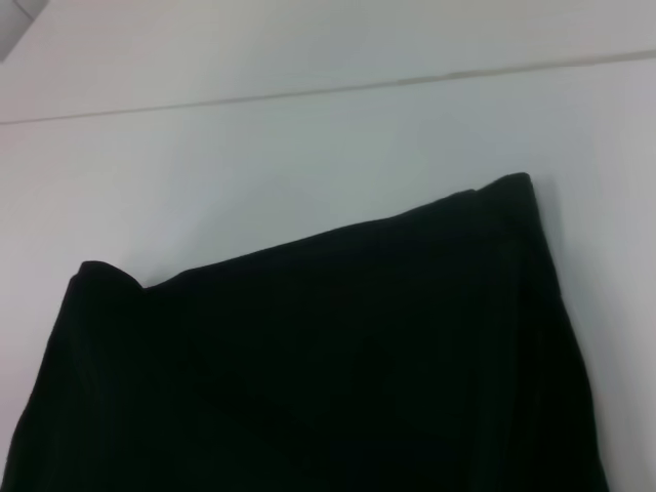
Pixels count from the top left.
[request] what depth is point 387,67 at
A) 380 mm B) 270 mm
[reply] A
[request] Between point 454,261 and point 231,53, which is at greater depth?
A) point 454,261 B) point 231,53
[reply] B
[request] What's the distance between point 224,334 and point 584,427?
A) 172 mm B) 81 mm
[reply] A
[request] Compute the depth of point 224,334 in camera coordinates.
A) 625 mm B) 312 mm
[reply] B
[request] Can you tell if point 584,427 is more than 370 mm away from the camera?
A) Yes B) No
[reply] B
[request] camera to point 333,199 distance pls
A) 336 mm B) 185 mm
[reply] A
[request] Measure how far point 454,261 and point 387,67 are from each other.
A) 347 mm B) 160 mm
[reply] B
[request] In this picture, how far from the camera is point 583,133?
A) 284 mm B) 154 mm C) 523 mm D) 965 mm
[reply] A
